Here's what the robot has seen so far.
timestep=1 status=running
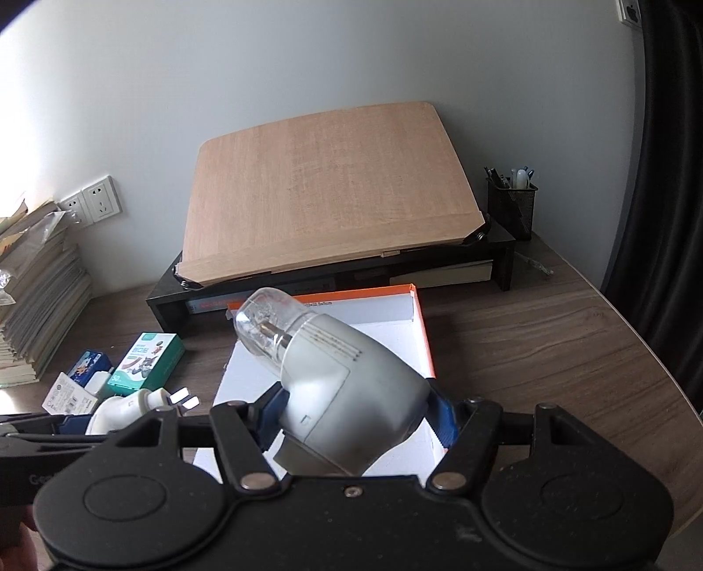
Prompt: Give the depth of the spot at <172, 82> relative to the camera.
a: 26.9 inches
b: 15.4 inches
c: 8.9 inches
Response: b

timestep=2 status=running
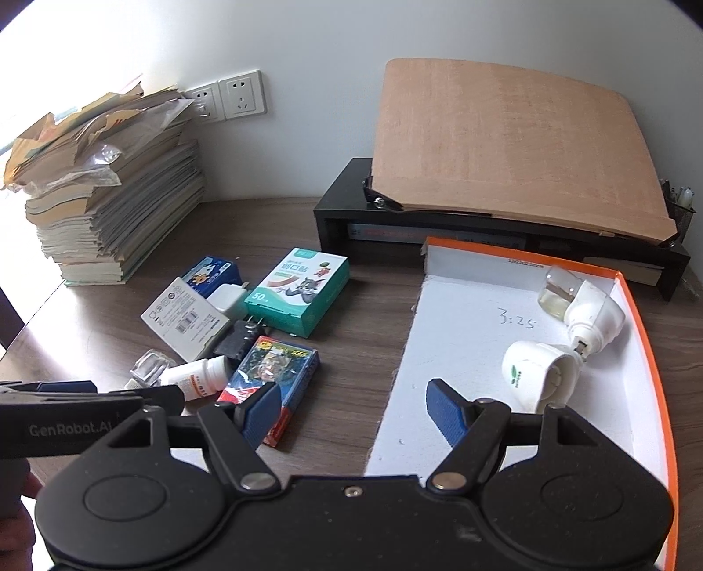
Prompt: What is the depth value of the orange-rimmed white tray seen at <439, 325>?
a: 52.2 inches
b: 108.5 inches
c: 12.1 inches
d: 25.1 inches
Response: c

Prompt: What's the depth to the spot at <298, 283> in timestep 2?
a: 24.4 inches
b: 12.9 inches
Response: b

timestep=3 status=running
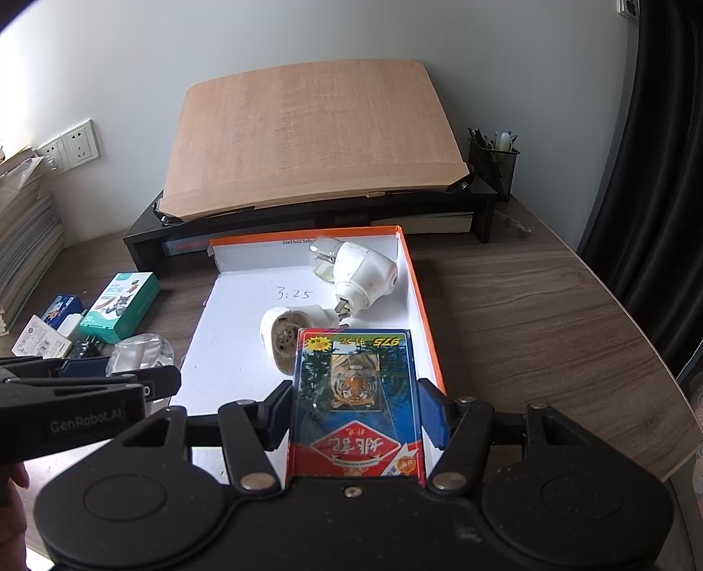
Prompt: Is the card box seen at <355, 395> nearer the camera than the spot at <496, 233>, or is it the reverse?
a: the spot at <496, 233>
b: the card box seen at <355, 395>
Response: b

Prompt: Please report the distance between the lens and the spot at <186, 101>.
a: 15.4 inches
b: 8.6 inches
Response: a

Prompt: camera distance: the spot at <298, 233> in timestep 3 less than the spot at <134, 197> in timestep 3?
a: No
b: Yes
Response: b

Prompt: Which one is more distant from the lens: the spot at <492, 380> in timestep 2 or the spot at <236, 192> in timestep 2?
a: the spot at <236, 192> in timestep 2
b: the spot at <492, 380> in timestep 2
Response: a

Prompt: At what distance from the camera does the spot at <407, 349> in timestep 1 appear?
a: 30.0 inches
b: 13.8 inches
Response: b

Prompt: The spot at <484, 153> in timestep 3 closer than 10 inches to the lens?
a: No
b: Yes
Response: a

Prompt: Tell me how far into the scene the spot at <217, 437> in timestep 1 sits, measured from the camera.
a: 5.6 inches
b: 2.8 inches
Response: b

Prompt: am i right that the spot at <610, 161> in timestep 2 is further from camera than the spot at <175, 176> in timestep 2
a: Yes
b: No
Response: b

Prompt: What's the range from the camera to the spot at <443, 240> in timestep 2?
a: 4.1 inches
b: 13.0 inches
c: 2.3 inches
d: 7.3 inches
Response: b

